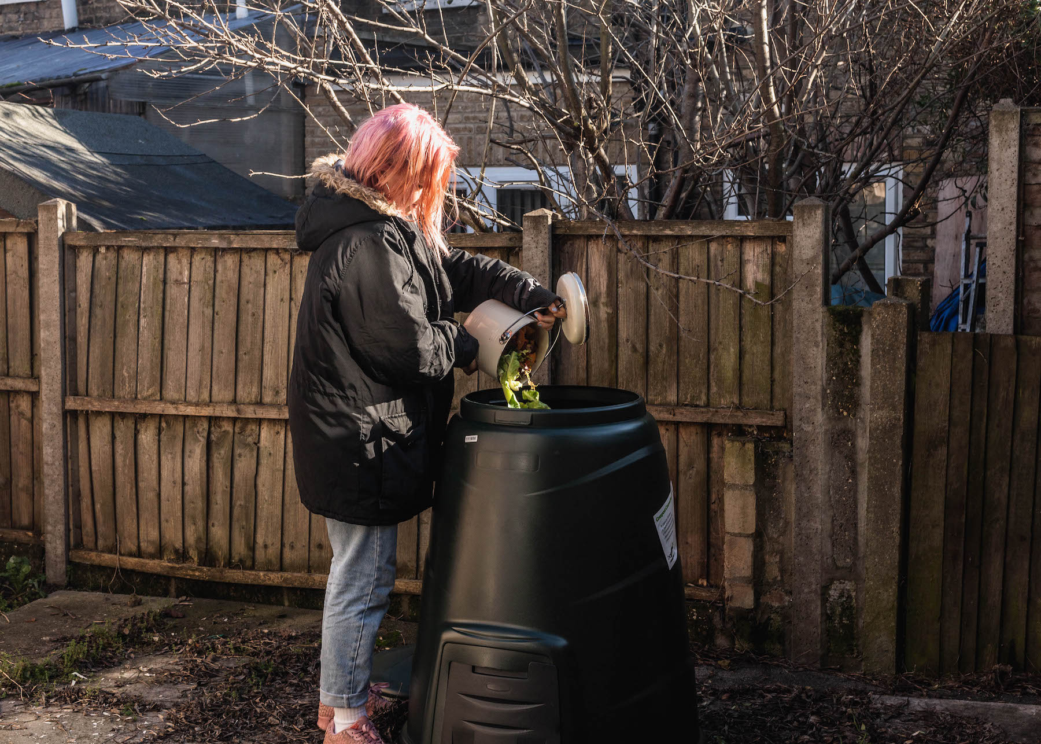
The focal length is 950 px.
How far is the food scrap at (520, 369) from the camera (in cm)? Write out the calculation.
Edge pixels: (523, 326), (537, 408)
Actual span ≈ 27.6 cm
Apparent span = √((537 - 523)² + (408 - 326)²) = 83 px
Depth = focal length · actual span / apparent span = 950 · 27.6 / 83 = 315.9 cm
